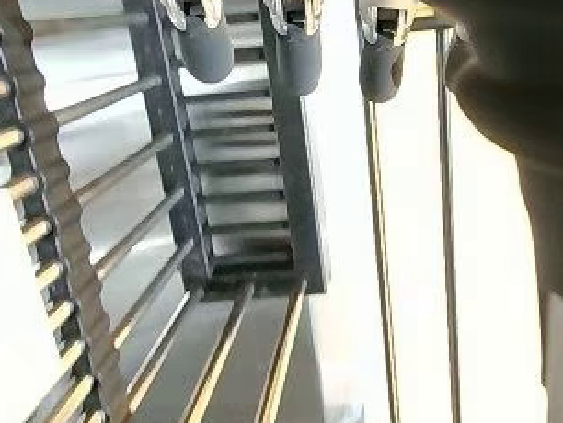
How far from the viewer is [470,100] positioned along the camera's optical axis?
2.53 inches

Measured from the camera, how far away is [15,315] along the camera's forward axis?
18.2cm

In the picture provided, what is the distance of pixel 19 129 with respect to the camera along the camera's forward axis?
0.207m

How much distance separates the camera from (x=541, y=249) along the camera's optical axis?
6.7cm

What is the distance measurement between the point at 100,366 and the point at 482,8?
230mm

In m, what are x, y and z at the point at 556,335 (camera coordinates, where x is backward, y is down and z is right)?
(-0.069, 0.016, 0.034)

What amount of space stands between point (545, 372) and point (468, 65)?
42mm

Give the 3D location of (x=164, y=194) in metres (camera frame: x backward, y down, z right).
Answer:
(-0.355, -0.011, -0.069)

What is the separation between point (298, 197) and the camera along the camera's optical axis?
14.09 inches

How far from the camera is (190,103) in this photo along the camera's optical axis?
34.7 cm

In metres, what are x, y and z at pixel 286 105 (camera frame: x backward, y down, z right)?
(-0.333, -0.062, 0.003)

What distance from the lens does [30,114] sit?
21.1 cm

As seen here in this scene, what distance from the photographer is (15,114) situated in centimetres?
20.6

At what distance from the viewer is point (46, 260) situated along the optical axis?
22.4 centimetres
